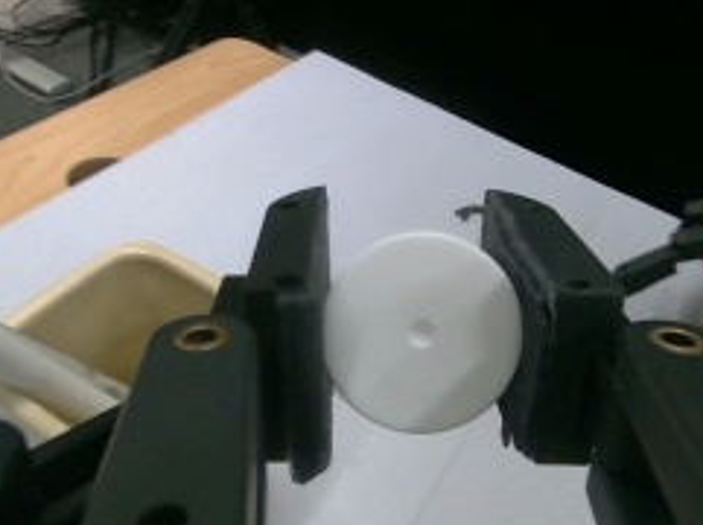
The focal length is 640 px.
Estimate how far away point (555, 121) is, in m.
1.017
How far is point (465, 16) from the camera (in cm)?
101.9
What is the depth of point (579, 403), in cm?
8.9
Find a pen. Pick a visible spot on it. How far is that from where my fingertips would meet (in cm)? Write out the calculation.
Where the fingertips would meet: at (389, 276), depth ≈ 10.8 cm
Pen: at (18, 371), depth ≈ 18.3 cm
Ahead = object depth − fingertip depth = 18.3 − 10.8 = 7.5 cm
Right of the fingertips ≈ -10.5 cm
Down from the fingertips ≈ 2.4 cm
Distance = √(ahead² + right² + down²) = √(7.5² + (-10.5)² + 2.4²) = 13.1 cm
